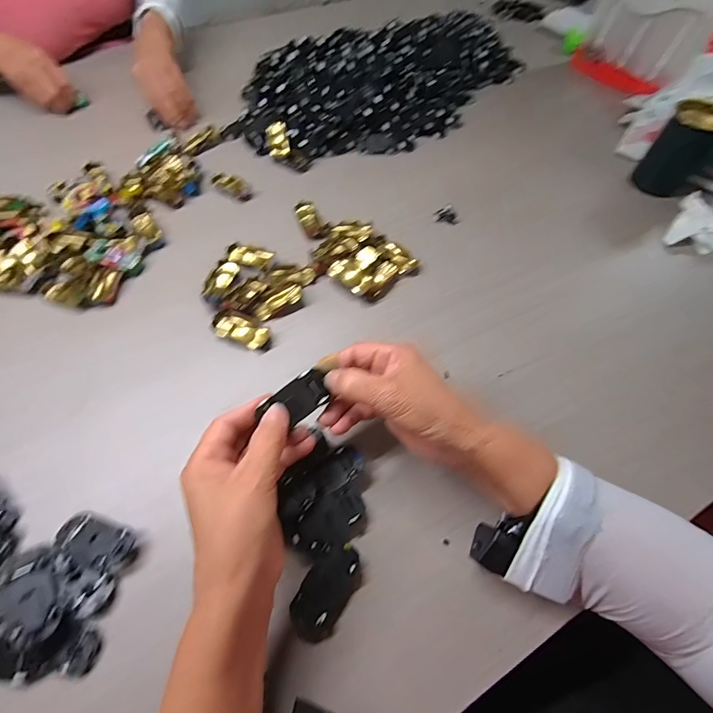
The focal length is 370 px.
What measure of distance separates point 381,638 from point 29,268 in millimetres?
570

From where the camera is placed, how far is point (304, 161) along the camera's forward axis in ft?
1.824

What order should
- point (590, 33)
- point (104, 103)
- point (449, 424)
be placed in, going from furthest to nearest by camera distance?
point (104, 103) → point (590, 33) → point (449, 424)

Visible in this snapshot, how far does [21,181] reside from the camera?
2.947 ft

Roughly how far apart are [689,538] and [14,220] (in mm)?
768

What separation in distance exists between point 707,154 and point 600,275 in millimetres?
221

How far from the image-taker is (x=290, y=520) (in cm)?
30.2

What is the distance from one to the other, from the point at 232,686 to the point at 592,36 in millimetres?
1120

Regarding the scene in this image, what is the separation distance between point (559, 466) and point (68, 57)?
1.119 m

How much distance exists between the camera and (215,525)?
0.728 ft

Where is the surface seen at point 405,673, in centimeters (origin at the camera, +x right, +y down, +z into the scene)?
(3.8, 24.4, 28.3)

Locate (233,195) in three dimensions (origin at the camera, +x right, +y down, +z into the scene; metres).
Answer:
(-0.177, -0.233, 0.531)

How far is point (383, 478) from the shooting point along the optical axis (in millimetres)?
338

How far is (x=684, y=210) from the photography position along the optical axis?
1.631 feet

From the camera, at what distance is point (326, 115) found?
1.900ft

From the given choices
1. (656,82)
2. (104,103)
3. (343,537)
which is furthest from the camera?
(104,103)

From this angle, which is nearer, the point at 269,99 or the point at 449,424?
the point at 449,424

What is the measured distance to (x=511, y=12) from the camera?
89.4 cm

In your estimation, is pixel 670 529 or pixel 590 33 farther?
pixel 590 33

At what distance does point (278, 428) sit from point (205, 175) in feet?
1.497

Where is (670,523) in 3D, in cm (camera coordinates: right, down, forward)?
(23.2, 12.3, 27.1)

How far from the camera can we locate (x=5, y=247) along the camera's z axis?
460mm

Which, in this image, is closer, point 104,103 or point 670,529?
point 670,529
